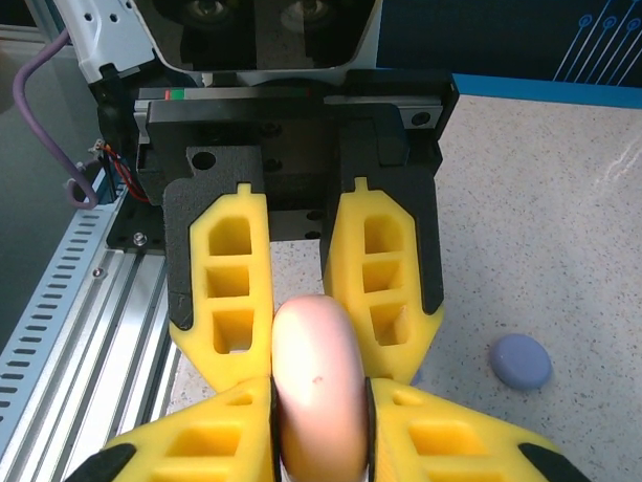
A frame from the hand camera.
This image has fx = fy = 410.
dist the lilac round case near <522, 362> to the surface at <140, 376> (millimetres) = 324
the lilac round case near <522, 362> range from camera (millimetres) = 349
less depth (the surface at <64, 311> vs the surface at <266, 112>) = surface at <266, 112>
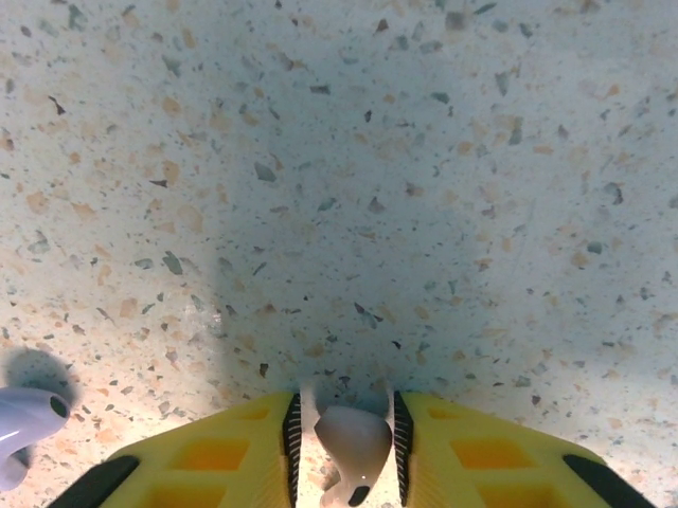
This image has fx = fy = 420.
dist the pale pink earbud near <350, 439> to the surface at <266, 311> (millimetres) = 31
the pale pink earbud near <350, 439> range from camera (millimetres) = 83
